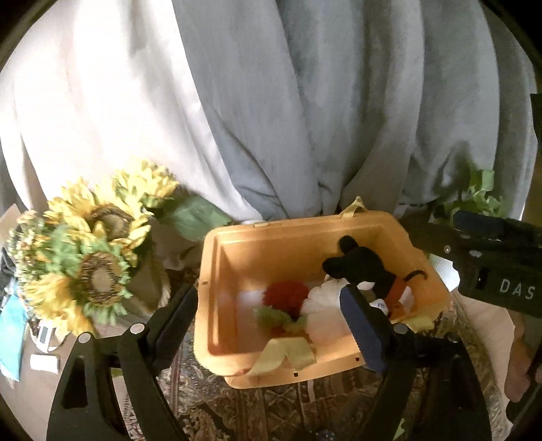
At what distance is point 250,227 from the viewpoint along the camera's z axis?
29.5cm

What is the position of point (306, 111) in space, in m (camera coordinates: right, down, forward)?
(0.052, -0.160, 0.244)

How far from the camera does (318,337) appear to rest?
23.8cm

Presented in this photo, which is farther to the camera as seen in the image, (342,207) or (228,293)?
(342,207)

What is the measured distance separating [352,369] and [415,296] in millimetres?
144

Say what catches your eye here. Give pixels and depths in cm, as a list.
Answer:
- white puffy toy (325,312): 25.2 cm
- orange plastic bin (271,251): 31.1 cm
- patterned cloth (271,407): 21.4 cm

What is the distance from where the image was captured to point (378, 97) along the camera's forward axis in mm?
216

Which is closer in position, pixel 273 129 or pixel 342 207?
pixel 273 129

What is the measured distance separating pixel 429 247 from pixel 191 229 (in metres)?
0.265

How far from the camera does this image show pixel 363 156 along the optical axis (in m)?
0.288

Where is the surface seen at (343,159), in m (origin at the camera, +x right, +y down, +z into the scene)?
(0.121, -0.114, 0.306)

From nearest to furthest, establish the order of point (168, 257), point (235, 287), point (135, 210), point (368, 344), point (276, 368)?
point (368, 344)
point (276, 368)
point (135, 210)
point (235, 287)
point (168, 257)

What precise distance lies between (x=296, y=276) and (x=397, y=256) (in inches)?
6.83

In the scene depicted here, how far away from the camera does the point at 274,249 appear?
310 millimetres

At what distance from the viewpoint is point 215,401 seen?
21.8cm

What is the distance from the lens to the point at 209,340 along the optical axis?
17.0 cm

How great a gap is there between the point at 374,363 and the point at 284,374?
234 millimetres

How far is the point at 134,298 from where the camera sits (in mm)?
207
